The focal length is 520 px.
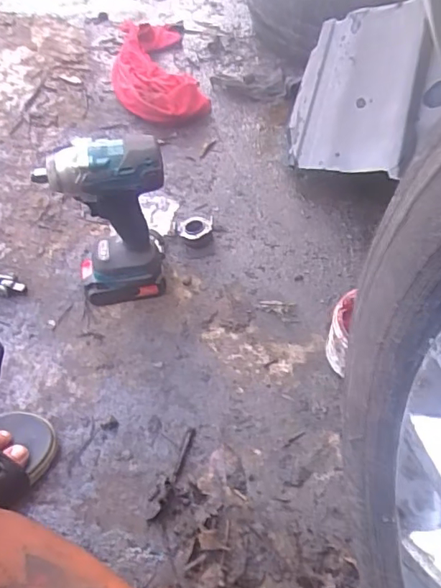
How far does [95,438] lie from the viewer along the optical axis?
63.8 centimetres

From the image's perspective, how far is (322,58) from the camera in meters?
0.87

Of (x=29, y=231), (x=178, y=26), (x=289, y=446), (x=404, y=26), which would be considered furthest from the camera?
(x=178, y=26)

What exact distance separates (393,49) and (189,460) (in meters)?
0.65

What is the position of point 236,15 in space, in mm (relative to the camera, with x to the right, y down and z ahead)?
(39, -642, 1234)

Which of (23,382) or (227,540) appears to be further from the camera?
(23,382)

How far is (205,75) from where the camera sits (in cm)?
109.4

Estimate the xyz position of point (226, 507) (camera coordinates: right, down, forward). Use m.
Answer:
(0.007, 0.237, 0.571)

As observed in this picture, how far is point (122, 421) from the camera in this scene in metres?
0.65

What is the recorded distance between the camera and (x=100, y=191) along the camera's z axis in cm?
61.5

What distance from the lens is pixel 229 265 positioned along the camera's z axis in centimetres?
79.4

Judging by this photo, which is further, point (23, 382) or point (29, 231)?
point (29, 231)

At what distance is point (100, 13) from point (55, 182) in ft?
2.67

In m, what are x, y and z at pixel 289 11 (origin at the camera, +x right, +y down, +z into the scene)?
(0.136, -0.547, 1.032)

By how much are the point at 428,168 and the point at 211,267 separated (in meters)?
0.59

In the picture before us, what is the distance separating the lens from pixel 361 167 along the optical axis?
2.579ft

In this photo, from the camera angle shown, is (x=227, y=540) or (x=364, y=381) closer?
(x=364, y=381)

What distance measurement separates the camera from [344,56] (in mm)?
841

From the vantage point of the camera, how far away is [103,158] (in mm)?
599

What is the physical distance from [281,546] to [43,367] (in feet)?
1.23

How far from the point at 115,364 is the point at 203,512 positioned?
229 mm

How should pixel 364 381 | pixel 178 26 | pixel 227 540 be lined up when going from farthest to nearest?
pixel 178 26
pixel 227 540
pixel 364 381

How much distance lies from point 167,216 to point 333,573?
0.56m
